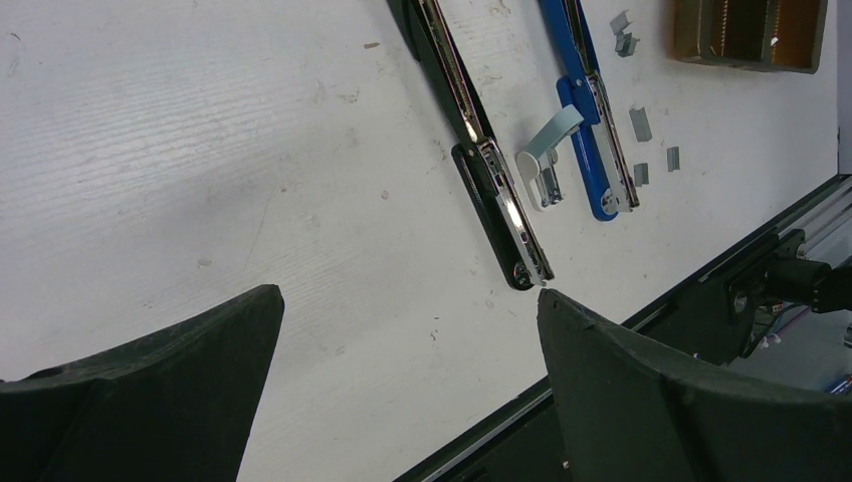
For the fingertips to be even with the blue stapler at (x=611, y=190), the arm must advance 9 inches.
To grasp the blue stapler at (x=611, y=190), the jaws have to slide right.
